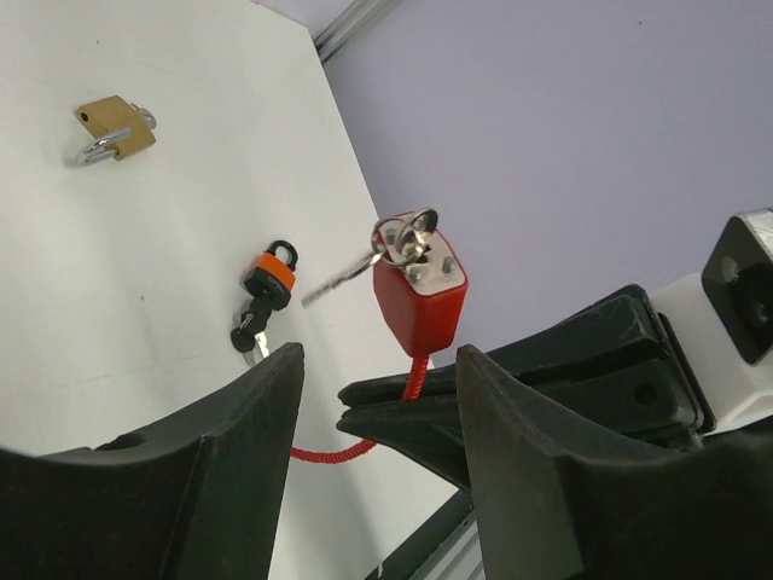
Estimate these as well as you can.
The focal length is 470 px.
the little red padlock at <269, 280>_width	42 millimeters
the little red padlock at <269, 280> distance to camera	444 millimeters
